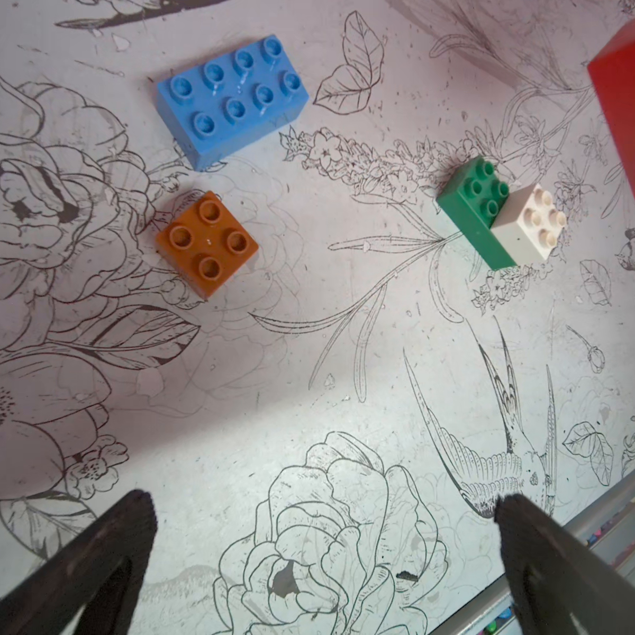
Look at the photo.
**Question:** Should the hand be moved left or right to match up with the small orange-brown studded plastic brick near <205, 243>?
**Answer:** Left

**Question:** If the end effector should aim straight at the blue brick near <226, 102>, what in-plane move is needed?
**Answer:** Left by 45 mm / up by 94 mm

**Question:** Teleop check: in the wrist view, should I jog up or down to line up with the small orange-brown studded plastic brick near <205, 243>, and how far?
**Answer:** Up by 43 mm

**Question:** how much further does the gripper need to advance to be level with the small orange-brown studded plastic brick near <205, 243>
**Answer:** 88 mm

